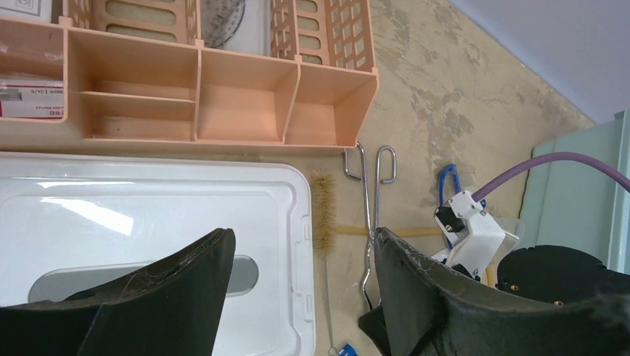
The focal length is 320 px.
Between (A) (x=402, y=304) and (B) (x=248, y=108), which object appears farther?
(B) (x=248, y=108)

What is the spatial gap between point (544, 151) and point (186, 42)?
1.825 ft

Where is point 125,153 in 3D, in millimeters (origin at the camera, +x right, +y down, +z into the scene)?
(-170, -24, 277)

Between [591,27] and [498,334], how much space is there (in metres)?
0.67

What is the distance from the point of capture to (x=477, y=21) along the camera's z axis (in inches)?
21.15

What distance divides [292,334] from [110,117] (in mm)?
260

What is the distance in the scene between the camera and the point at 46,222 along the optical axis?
244 millimetres

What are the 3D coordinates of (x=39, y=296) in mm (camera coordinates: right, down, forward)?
(-209, 86, 235)

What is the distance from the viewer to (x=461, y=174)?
1.538 ft

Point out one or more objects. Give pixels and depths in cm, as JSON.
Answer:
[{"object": "bristle brush", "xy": [324, 215], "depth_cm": 35.8}]

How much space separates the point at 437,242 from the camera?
1.415 feet

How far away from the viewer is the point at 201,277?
0.344ft

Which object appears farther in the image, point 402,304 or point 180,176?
point 180,176

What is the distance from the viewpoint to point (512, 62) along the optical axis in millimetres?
562

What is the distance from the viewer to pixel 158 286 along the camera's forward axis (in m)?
0.08

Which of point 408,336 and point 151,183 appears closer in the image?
point 408,336

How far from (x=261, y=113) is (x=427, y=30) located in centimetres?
31.4

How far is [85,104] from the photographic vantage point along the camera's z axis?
0.23 m
